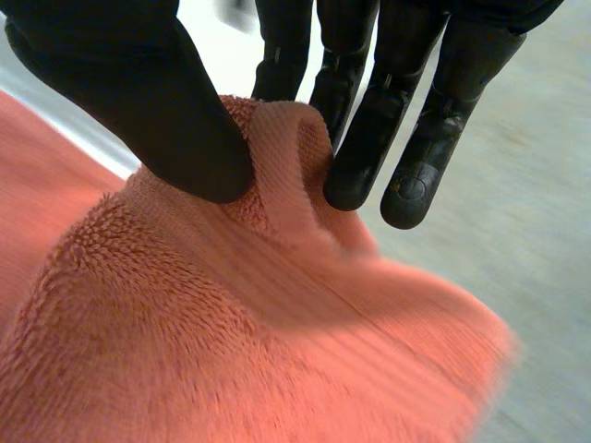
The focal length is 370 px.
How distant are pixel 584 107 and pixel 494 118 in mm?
126

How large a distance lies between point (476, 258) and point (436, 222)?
0.300ft

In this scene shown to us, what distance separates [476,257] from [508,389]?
188 millimetres

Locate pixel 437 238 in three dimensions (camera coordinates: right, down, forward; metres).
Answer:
(0.245, 0.034, 0.613)

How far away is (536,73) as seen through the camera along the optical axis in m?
0.643

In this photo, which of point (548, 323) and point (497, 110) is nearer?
point (548, 323)

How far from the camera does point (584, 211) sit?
0.512 m

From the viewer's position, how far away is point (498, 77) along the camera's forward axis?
68.2 cm

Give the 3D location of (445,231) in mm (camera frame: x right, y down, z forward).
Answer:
(258, 21, 611)

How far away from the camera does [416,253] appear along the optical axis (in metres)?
0.621

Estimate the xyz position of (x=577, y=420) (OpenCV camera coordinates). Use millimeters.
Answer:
(335, 238, 425)

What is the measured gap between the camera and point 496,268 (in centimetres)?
54.3

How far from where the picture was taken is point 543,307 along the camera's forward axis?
490 millimetres

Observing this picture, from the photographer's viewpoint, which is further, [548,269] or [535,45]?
[535,45]

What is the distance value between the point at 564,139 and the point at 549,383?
367mm

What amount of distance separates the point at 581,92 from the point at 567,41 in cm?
12.1

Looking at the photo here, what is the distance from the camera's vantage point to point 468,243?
0.581 meters

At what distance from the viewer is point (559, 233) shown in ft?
1.698

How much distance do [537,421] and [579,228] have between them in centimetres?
26.4

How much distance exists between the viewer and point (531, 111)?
2.027 feet
